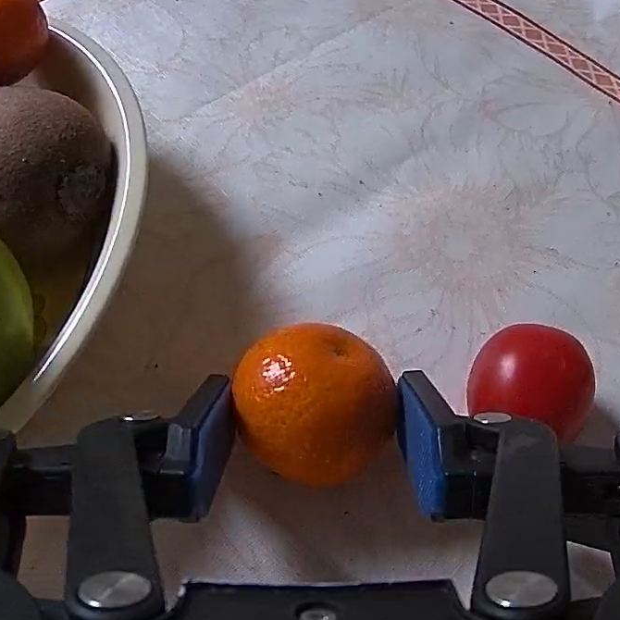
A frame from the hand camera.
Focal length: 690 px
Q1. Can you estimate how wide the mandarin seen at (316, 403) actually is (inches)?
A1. ~1.4 in

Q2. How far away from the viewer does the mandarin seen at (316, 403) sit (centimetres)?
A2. ~13.2 cm

